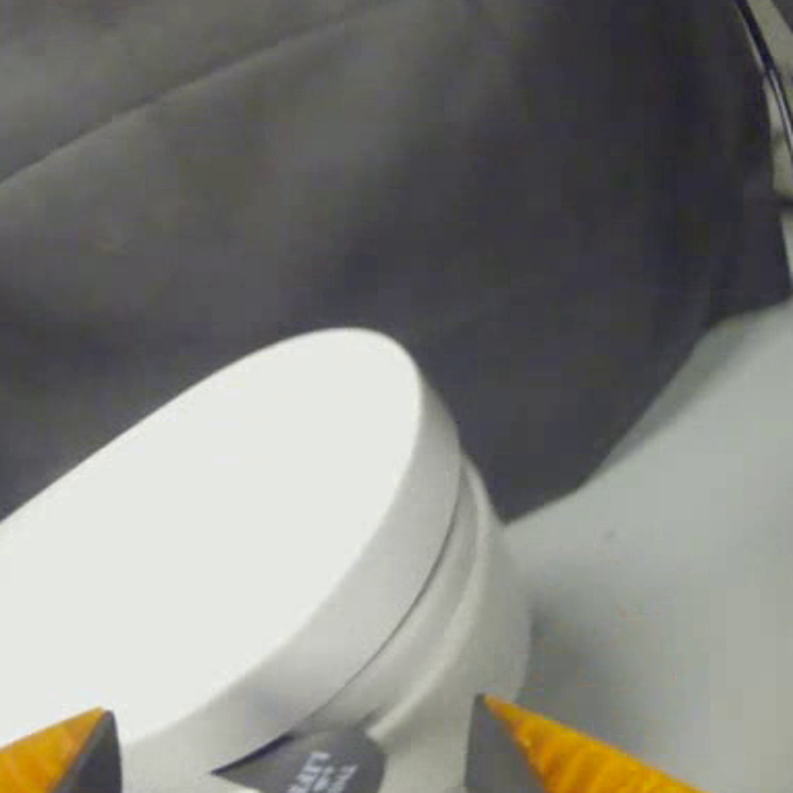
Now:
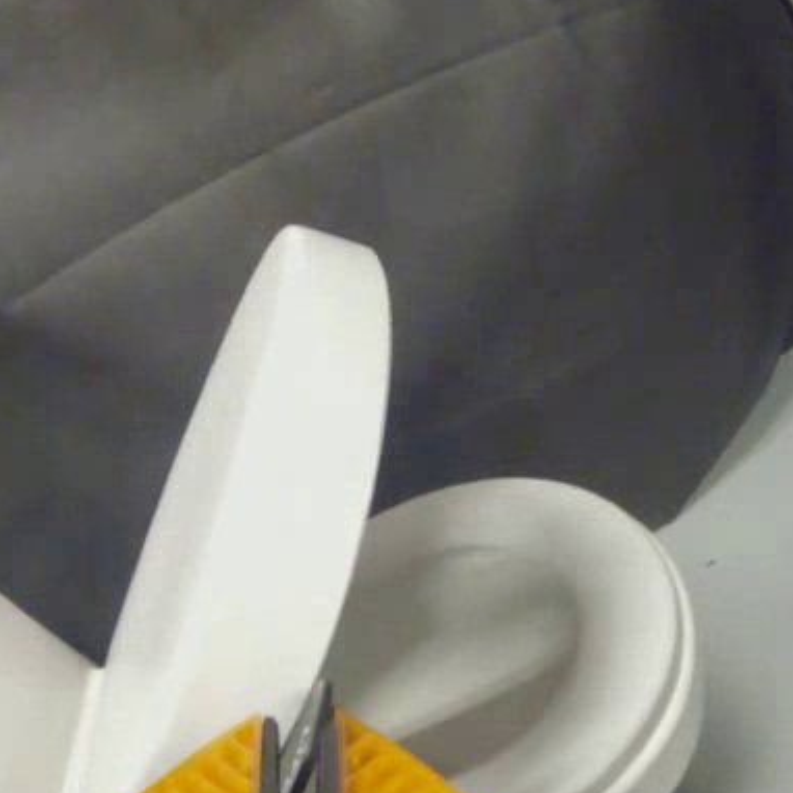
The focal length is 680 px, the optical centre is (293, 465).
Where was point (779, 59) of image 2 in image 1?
[708, 29]
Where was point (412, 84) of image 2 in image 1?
[300, 37]
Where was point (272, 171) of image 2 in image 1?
[157, 117]
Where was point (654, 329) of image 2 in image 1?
[542, 285]
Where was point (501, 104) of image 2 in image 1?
[390, 58]
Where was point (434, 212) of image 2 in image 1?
[312, 155]
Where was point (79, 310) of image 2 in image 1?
out of view
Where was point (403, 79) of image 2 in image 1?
[293, 33]
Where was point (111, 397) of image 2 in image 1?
out of view
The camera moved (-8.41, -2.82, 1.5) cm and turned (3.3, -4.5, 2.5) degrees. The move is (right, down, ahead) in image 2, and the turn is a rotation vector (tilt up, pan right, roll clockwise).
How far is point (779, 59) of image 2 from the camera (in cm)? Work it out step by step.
Match in image 1: (708, 29)
Lens distortion: too large to triangulate
Estimated depth ≈ 53.4 cm
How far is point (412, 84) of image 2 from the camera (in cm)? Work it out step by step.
Match in image 1: (300, 37)
Lens distortion: too large to triangulate
Estimated depth ≈ 55.6 cm
